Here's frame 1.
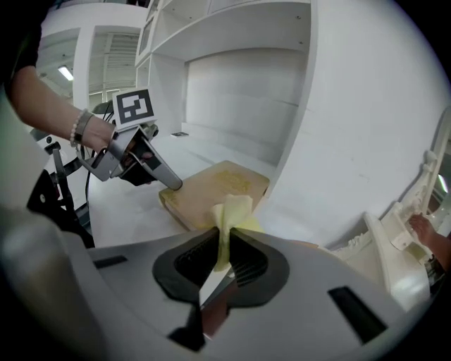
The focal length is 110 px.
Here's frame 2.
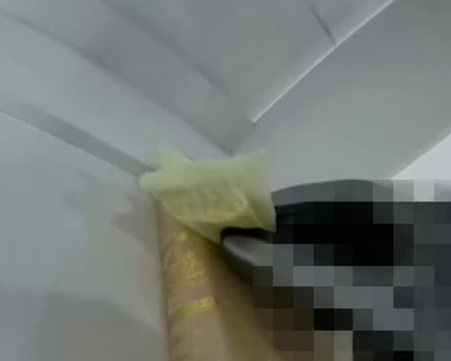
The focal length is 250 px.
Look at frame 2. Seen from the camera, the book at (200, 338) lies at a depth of 0.103 m.
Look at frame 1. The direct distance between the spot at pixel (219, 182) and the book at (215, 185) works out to 0.017 m.
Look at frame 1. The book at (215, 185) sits 0.229 m from the camera.
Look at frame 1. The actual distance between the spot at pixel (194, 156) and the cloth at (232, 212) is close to 0.369 m.
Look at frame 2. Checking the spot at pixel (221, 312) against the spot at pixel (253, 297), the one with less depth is the spot at pixel (221, 312).
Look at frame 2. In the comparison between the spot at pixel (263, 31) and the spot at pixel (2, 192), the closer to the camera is the spot at pixel (2, 192).
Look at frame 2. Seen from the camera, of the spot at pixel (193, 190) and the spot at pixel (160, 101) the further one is the spot at pixel (160, 101).
